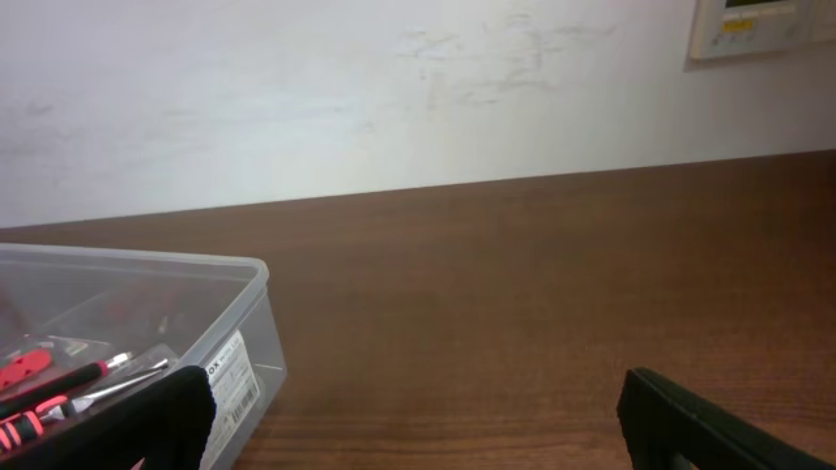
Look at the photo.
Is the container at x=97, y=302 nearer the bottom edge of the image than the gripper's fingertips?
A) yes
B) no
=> B
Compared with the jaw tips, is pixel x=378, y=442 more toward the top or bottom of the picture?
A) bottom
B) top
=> A
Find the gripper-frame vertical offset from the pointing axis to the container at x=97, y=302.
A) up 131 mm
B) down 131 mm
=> B
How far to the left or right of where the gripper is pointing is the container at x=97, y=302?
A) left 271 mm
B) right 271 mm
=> A
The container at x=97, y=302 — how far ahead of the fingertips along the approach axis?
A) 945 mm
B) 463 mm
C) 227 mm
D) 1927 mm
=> C
